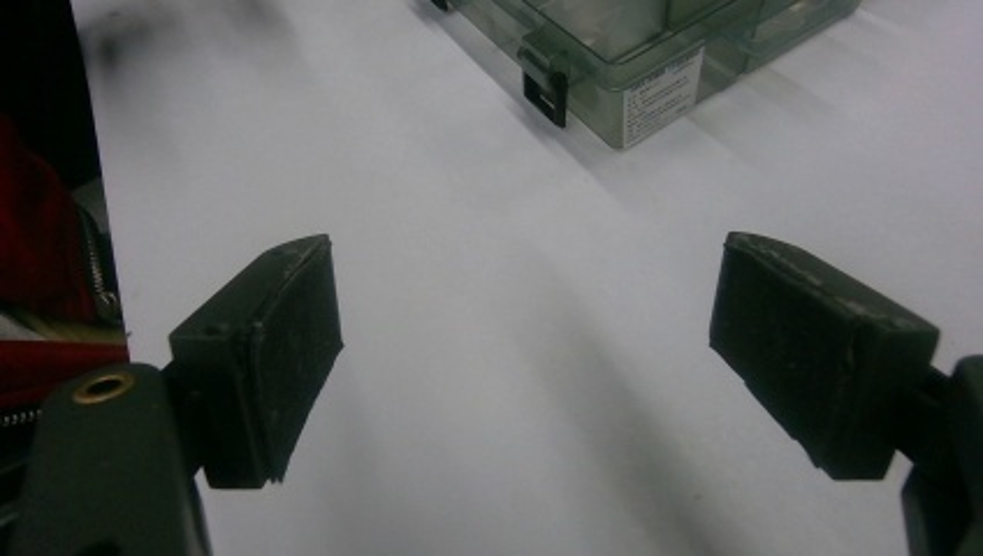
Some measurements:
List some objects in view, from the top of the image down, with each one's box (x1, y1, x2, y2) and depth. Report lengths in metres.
clear plastic storage box: [434, 0, 860, 148]; 0.166 m
red bag: [0, 114, 128, 412]; 0.259 m

